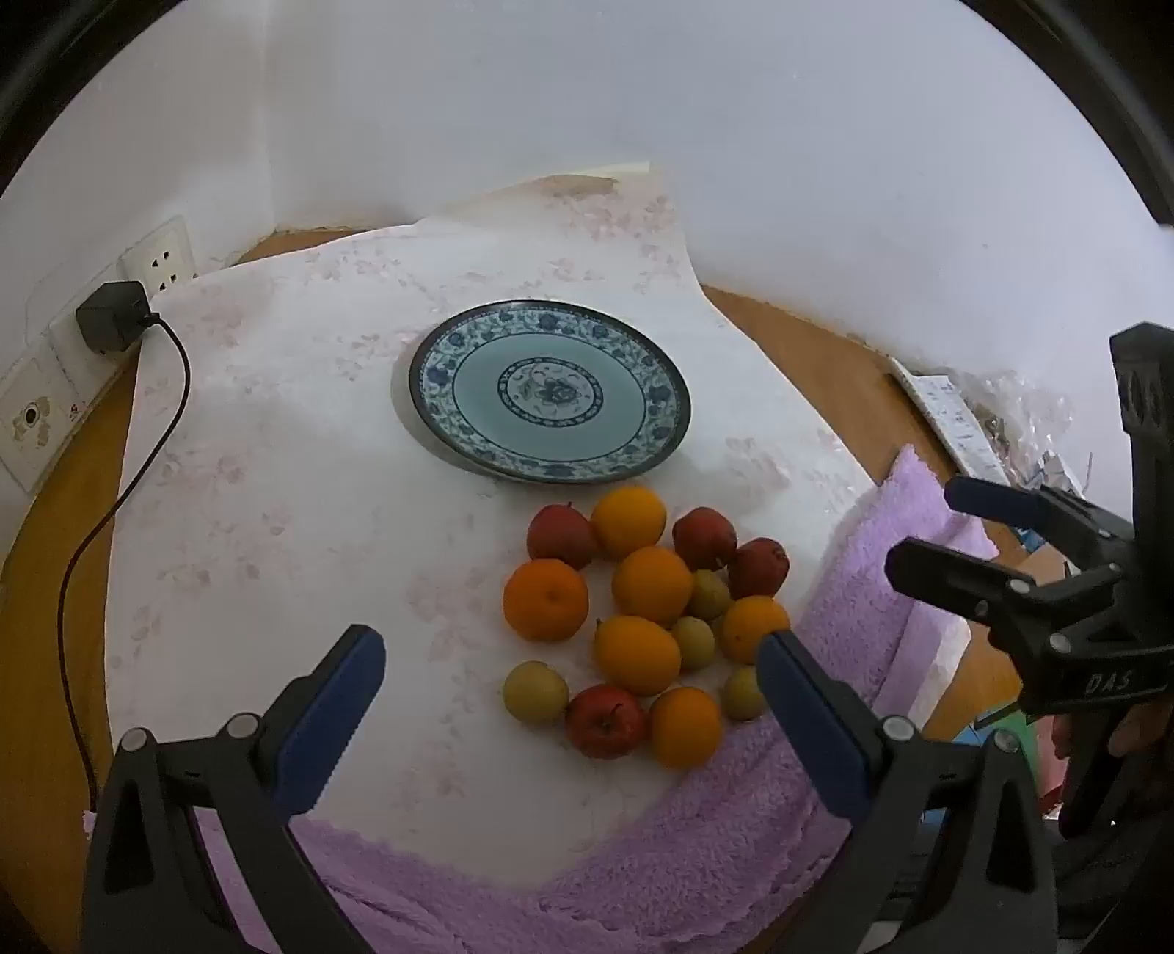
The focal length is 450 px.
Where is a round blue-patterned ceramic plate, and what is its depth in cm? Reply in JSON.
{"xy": [552, 392], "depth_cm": 28.7}
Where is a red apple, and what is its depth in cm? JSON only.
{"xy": [605, 717], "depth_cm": 15.5}
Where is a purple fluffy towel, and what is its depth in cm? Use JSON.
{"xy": [743, 836], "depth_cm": 13.9}
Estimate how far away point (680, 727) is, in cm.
15.6
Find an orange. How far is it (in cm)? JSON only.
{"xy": [544, 601], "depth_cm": 17.8}
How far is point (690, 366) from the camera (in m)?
0.344
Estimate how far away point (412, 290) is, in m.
0.342
